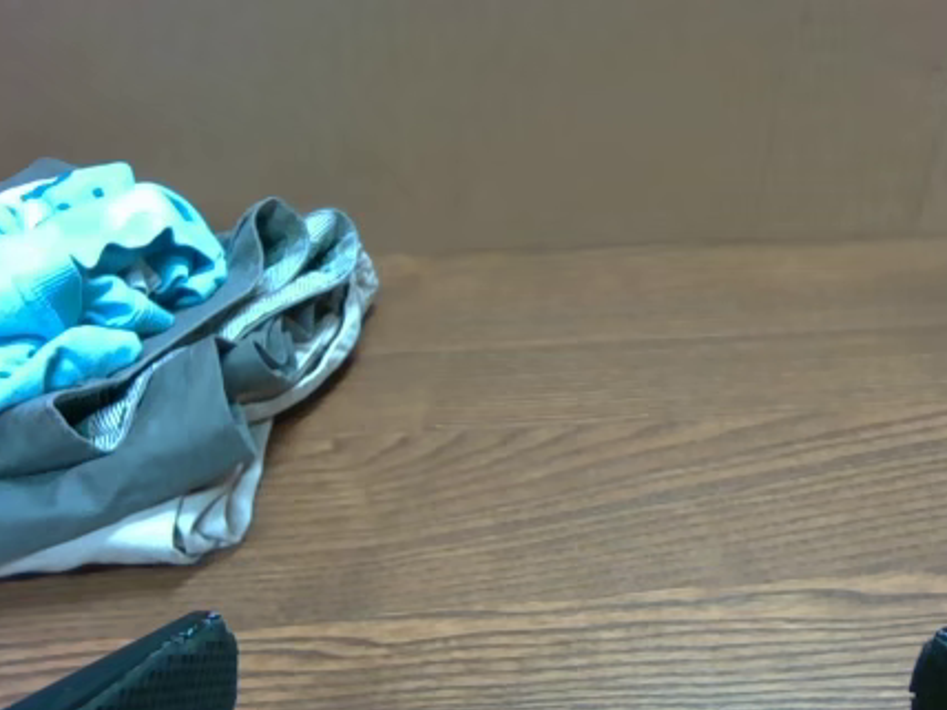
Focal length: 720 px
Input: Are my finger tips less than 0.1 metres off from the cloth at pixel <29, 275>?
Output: nope
